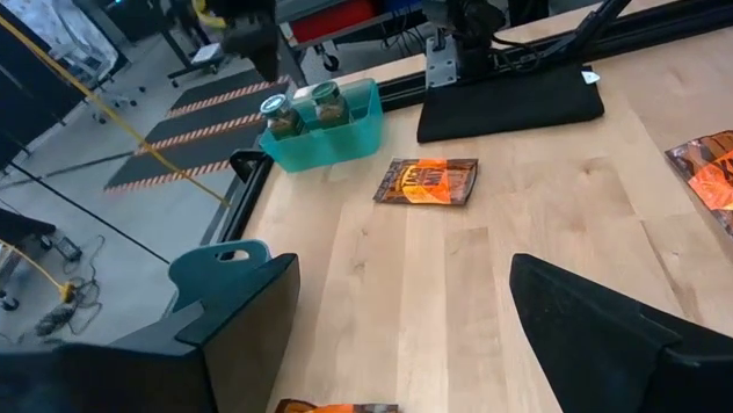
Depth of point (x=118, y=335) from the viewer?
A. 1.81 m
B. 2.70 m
A
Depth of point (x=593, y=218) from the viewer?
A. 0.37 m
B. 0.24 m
A
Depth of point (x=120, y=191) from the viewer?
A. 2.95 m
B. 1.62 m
A
